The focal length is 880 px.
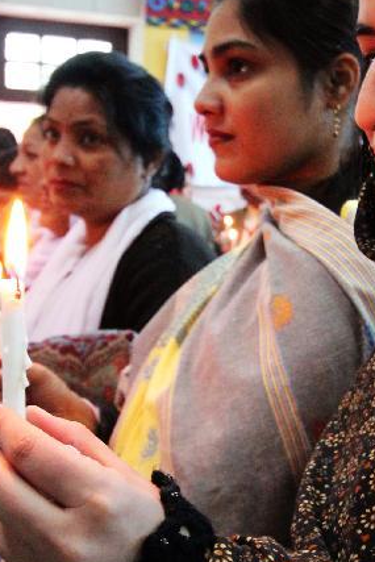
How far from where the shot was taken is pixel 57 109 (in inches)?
76.3

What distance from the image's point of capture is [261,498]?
0.99 metres

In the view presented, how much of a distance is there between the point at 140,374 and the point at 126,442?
0.42 ft

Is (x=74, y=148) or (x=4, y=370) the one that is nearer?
(x=4, y=370)

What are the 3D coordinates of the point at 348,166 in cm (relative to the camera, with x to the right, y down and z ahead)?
(22, -16, 121)

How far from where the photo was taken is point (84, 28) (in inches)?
239

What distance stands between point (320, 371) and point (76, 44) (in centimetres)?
543

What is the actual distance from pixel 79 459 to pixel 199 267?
131cm

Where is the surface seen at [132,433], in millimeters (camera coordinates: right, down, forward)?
(-72, 202, 1175)

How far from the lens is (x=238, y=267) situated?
3.89 feet

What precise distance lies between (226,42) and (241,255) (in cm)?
29

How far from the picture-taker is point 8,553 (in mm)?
534

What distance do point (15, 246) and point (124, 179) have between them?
4.41ft

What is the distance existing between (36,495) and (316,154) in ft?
2.58

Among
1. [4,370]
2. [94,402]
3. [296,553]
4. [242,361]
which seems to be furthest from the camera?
[94,402]

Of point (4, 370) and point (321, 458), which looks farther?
point (321, 458)

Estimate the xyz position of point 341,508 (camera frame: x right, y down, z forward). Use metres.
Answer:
(0.14, 0.21, 0.79)

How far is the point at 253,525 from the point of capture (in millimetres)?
1002

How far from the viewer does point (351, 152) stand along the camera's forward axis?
1.21 metres

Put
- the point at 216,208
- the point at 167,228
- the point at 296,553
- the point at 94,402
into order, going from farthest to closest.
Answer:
the point at 216,208 → the point at 167,228 → the point at 94,402 → the point at 296,553

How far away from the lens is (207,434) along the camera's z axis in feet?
3.34

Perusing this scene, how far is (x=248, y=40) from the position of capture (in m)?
1.19
